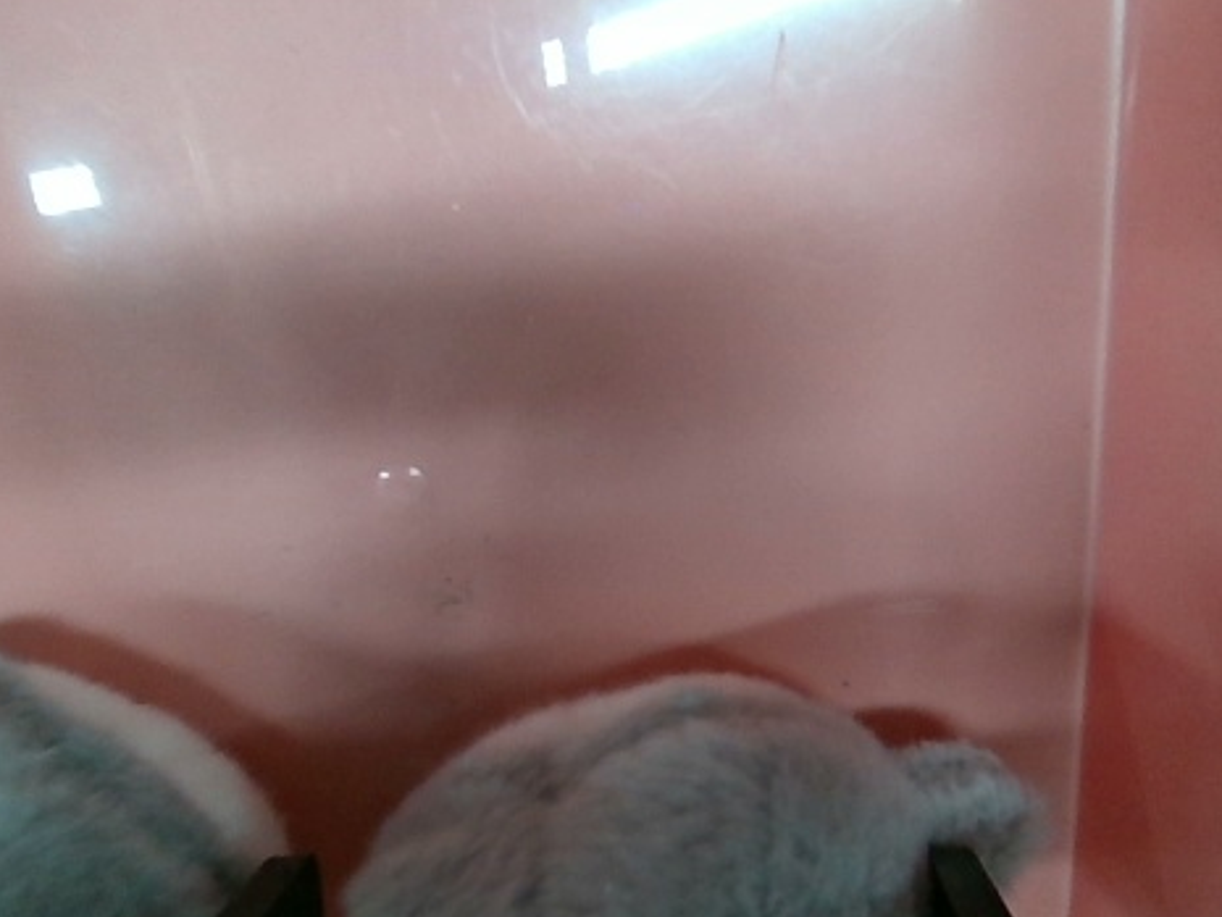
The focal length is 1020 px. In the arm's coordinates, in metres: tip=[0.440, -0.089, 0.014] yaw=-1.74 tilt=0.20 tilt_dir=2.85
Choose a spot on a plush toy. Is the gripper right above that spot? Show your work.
Plush toy: at (645, 915)
Going straight down, the gripper lands at: (630, 804)
Gap right in the image ≈ 0.006 m
Gap up in the image ≈ 0.016 m, after correcting for the viewing angle (in raw pixels, the point is below the landing spot)
Image right, in the arm's axes = (cos(yaw), sin(yaw)) = (cos(-1.74), sin(-1.74)) = (-0.168, -0.986)
Image up, in the arm's axes = (-sin(yaw), cos(yaw)) = (0.986, -0.168)
Move = gap right × image right + gap up × image up = 0.006 × (-0.168, -0.986) + 0.016 × (0.986, -0.168) = (0.015, -0.009) m
New position = tip + move = (0.440, -0.089) + (0.015, -0.009) = (0.455, -0.098) m
Length of the move = √(0.015² + (-0.009)²) = 0.017 m
Lined up (within 0.02 m)? 0.017 < 0.02, so yes
